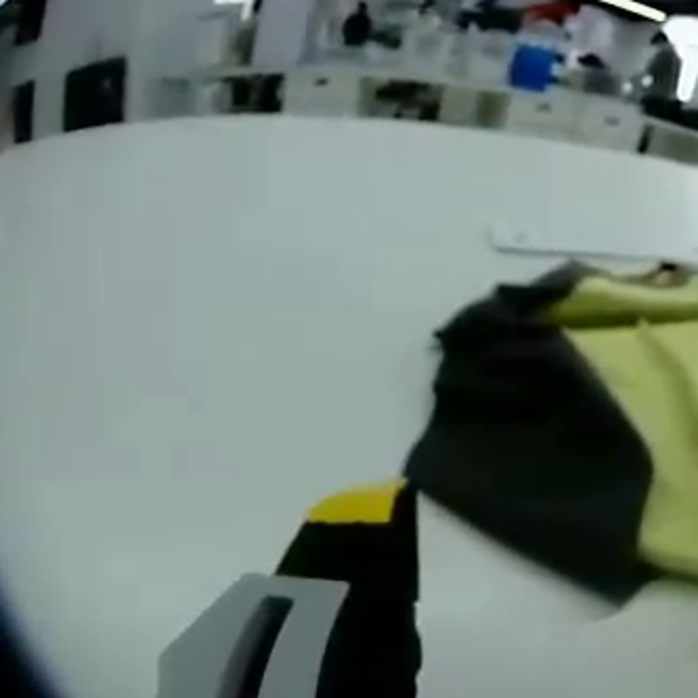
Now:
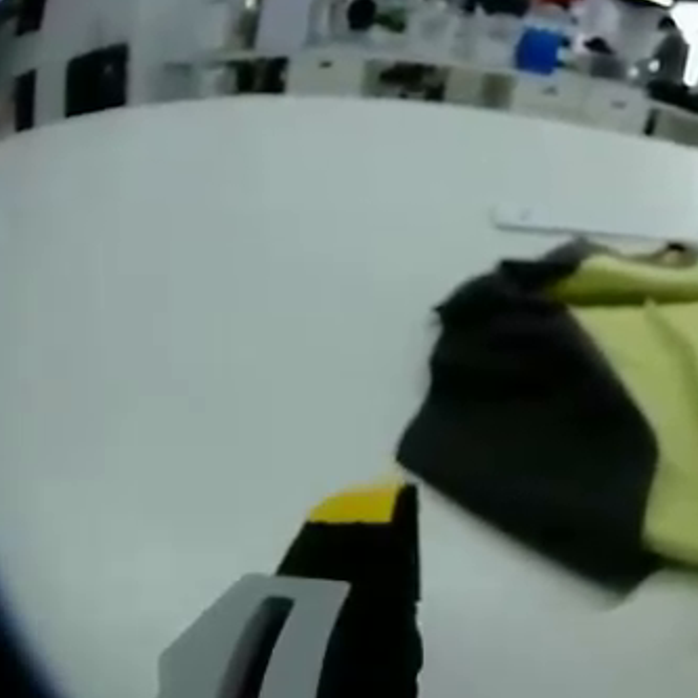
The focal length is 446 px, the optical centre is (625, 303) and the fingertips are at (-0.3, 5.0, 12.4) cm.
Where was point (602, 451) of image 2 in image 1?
[598, 469]
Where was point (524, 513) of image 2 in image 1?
[523, 527]
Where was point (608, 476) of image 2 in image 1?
[604, 492]
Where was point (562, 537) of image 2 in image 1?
[560, 549]
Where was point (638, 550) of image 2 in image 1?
[633, 561]
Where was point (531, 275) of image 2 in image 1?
[526, 300]
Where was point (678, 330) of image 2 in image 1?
[670, 350]
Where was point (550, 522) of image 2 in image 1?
[547, 536]
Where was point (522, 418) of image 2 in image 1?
[521, 438]
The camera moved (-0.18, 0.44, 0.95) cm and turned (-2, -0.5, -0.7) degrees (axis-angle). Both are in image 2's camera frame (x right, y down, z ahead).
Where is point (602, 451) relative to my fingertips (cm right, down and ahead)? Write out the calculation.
Match in image 1: (598, 469)
Lens distortion: small
With the camera's turn undone = (598, 469) rotated by (2, 0.5, 0.7) degrees = (600, 451)
Parallax in x = 600 - 602 = -2 px, too small to triangulate
Estimated depth ≈ 18.7 cm
Right of the camera ≈ -1.0 cm
Down from the camera ≈ 6.5 cm
Offset = (right, down, depth) - fingertips = (-1.0, 6.5, 18.7) - (-0.3, 5.0, 12.4) = (-0.7, 1.5, 6.3) cm
Between the fingers? no
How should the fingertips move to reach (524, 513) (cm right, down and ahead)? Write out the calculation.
Match in image 1: (523, 527)
Lens distortion: too large to triangulate
Estimated depth ≈ 16.0 cm
Right of the camera ≈ -4.0 cm
Down from the camera ≈ 8.4 cm
Offset = (right, down, depth) - fingertips = (-4.0, 8.4, 16.0) - (-0.3, 5.0, 12.4) = (-3.7, 3.4, 3.6) cm
Between the fingers? no
